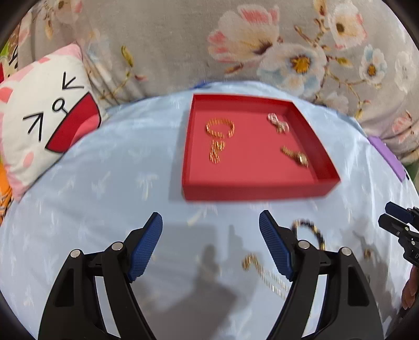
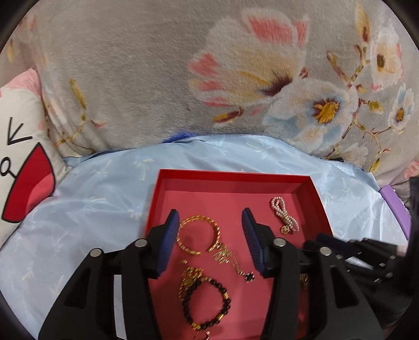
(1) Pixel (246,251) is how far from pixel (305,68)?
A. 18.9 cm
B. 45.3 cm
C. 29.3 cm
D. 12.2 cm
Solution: C
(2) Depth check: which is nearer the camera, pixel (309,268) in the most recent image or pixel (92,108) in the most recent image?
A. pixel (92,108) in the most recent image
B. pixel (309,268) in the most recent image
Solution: B
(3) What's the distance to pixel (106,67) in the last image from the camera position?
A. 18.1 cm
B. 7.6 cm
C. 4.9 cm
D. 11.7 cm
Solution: A
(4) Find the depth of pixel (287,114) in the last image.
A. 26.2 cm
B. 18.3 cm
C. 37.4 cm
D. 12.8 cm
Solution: A
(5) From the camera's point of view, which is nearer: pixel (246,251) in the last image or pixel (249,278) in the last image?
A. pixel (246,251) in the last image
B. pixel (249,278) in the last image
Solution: B
